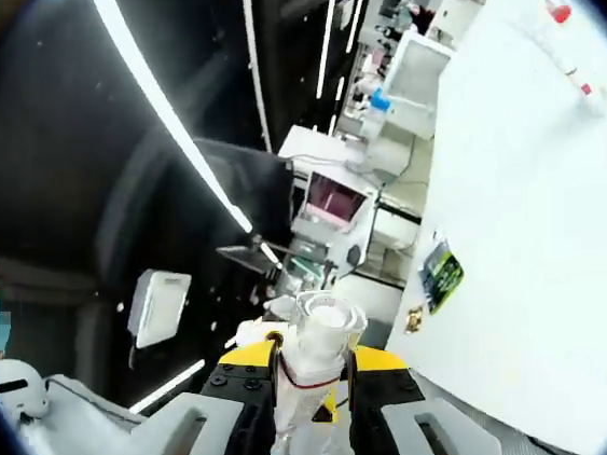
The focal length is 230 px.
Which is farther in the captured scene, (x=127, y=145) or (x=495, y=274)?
(x=127, y=145)

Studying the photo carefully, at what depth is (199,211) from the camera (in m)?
2.953

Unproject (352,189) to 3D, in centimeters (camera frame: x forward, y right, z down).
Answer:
(76.8, 16.6, -13.3)

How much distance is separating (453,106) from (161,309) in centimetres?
291.7

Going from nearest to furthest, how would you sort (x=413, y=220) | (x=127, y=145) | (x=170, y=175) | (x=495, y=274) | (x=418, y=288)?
(x=495, y=274) < (x=418, y=288) < (x=413, y=220) < (x=127, y=145) < (x=170, y=175)

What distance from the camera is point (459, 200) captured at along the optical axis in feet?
1.360

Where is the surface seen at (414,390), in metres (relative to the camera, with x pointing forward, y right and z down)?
(0.056, 0.038, 0.055)

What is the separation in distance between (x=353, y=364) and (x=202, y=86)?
9.123ft

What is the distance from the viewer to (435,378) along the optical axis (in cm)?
26.3

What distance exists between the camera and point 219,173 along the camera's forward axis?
845mm

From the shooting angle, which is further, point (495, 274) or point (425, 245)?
point (425, 245)

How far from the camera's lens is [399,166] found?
353.3 cm

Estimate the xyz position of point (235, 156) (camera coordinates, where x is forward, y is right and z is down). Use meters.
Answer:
(0.689, -0.218, -0.229)

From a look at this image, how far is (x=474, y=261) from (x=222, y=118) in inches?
122.11

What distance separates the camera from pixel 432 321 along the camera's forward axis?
35.7cm

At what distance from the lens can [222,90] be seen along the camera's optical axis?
7.706 feet

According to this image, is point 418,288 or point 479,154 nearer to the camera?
point 479,154

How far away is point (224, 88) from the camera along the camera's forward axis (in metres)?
2.371

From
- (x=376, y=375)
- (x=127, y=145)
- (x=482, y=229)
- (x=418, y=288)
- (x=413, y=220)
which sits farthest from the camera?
(x=127, y=145)

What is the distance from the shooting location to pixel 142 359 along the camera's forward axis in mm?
2165

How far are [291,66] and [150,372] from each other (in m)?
5.651

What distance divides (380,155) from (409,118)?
1.112m

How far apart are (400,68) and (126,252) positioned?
2.707m
